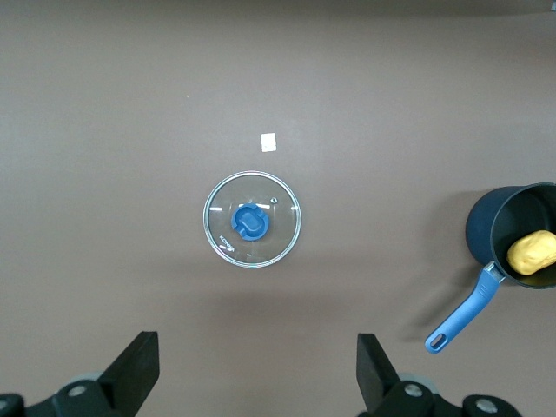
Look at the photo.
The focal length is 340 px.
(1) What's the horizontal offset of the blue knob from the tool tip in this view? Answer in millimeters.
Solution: 41 millimetres to the left.
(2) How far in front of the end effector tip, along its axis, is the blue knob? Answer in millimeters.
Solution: 388 millimetres.
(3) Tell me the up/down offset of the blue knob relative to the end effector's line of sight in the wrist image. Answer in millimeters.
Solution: 14 millimetres up.
